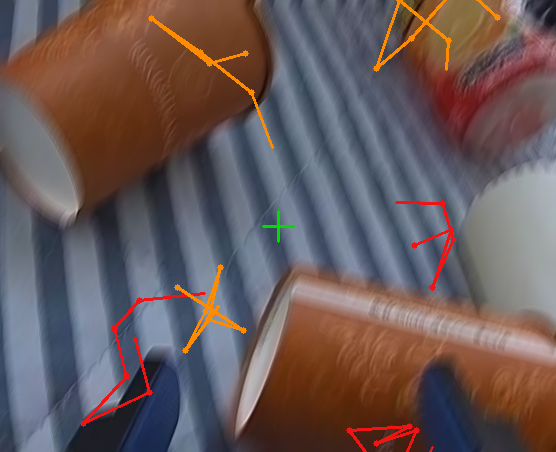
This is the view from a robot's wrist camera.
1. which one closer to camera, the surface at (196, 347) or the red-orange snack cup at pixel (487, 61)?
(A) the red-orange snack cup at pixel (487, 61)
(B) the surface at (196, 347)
(B)
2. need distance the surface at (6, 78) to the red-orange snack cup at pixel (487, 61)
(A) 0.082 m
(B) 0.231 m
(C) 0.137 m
(B)
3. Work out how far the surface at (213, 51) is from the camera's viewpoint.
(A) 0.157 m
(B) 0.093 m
(A)
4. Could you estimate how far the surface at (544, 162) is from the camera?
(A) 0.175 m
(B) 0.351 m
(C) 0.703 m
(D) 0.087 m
(B)
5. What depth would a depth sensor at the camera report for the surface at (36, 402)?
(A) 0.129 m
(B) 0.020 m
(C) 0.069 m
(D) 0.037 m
(A)
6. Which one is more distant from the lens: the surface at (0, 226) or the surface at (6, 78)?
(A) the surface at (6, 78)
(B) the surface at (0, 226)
(B)
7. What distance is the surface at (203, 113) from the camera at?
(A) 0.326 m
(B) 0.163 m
(B)
